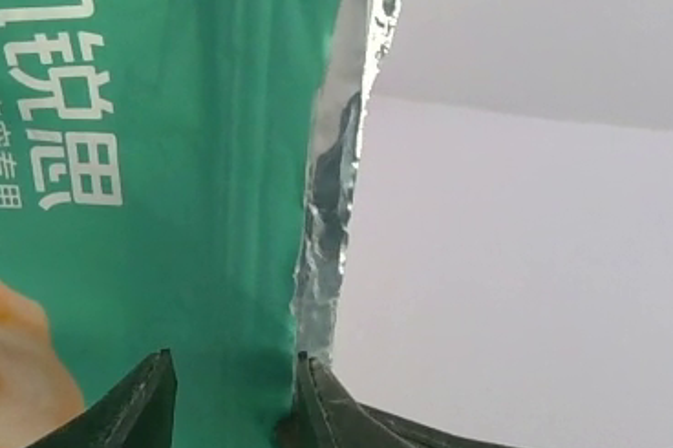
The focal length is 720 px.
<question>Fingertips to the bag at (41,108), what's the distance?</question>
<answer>Looks like 6.8 cm.</answer>
